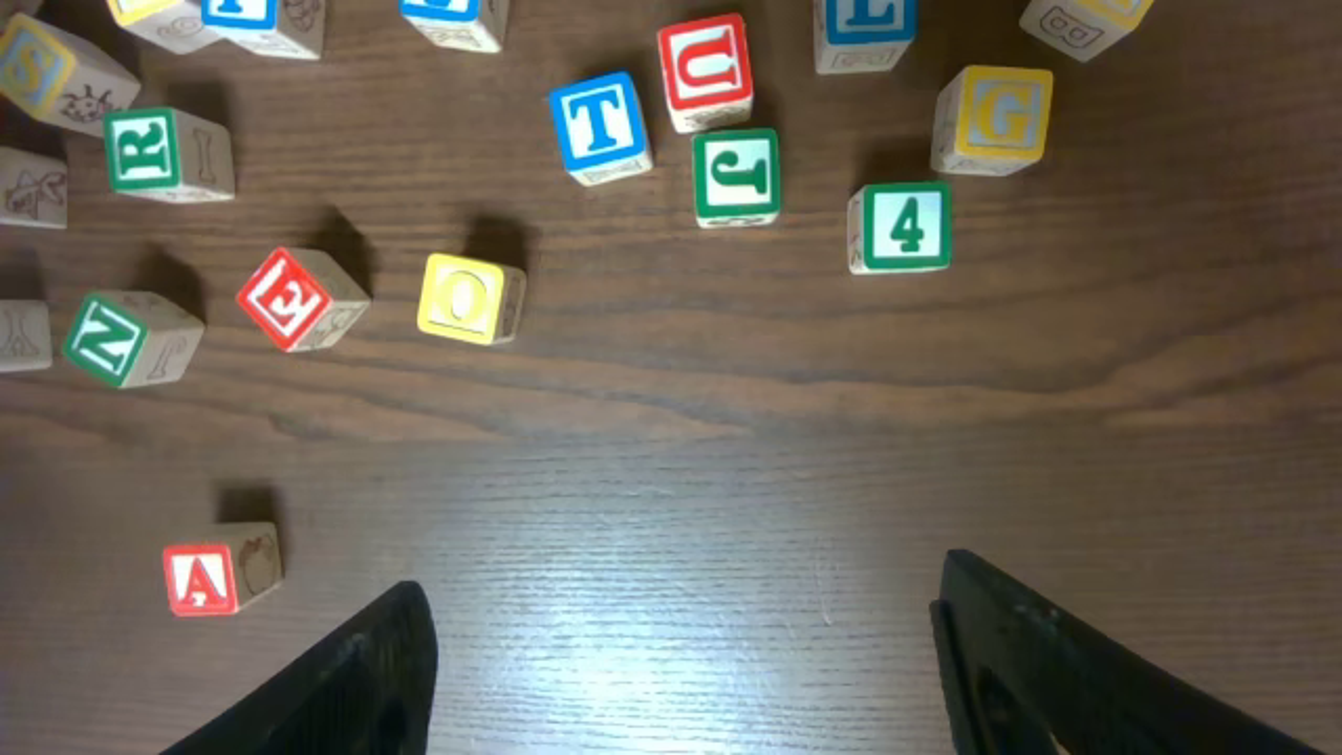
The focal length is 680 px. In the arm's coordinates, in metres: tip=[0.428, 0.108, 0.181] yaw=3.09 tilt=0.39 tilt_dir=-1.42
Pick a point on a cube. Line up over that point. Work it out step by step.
Cube: at (896, 210)
Going straight down, the gripper lands at: (703, 439)
Error right in the picture ~ 0.068 m
Error up in the picture ~ 0.087 m
Picture right, in the arm's axes = (cos(yaw), sin(yaw)) = (cos(3.09), sin(3.09)) = (-0.999, 0.052)
Picture up, in the arm's axes = (-sin(yaw), cos(yaw)) = (-0.052, -0.999)
Move = error right * picture right + error up * picture up = 0.068 * (-0.999, 0.052) + 0.087 * (-0.052, -0.999) = (-0.072, -0.083) m
Target = tip + move = (0.428, 0.108) + (-0.072, -0.083) = (0.356, 0.025) m
Length of the move = sqrt((-0.072)**2 + (-0.083)**2) = 0.110 m
Lined up before the move (within 0.02 m)? 0.110 >= 0.02, so no
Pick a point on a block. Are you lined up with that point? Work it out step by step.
Block: at (990, 133)
Going straight down, the gripper lands at: (703, 439)
Error right in the picture ~ 0.098 m
Error up in the picture ~ 0.112 m
Picture right, in the arm's axes = (cos(yaw), sin(yaw)) = (cos(3.09), sin(3.09)) = (-0.999, 0.052)
Picture up, in the arm's axes = (-sin(yaw), cos(yaw)) = (-0.052, -0.999)
Move = error right * picture right + error up * picture up = 0.098 * (-0.999, 0.052) + 0.112 * (-0.052, -0.999) = (-0.104, -0.107) m
Target = tip + move = (0.428, 0.108) + (-0.104, -0.107) = (0.324, 0.001) m
Length of the move = sqrt((-0.104)**2 + (-0.107)**2) = 0.149 m
Lined up (within 0.02 m)? 0.149 >= 0.02, so no
